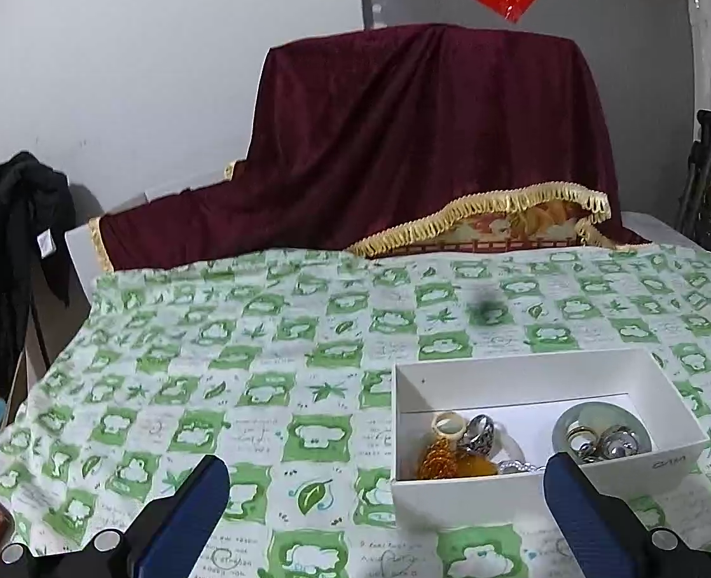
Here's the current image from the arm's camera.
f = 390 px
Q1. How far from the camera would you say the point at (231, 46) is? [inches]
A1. About 26.7 in.

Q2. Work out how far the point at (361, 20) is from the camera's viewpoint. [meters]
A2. About 0.641 m.

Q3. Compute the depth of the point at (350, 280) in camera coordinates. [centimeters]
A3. About 45.7 cm.

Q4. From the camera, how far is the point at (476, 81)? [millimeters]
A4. About 401 mm.

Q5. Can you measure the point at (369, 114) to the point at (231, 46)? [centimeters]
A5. About 48.7 cm.

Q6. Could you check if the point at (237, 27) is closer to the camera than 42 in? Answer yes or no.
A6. Yes.

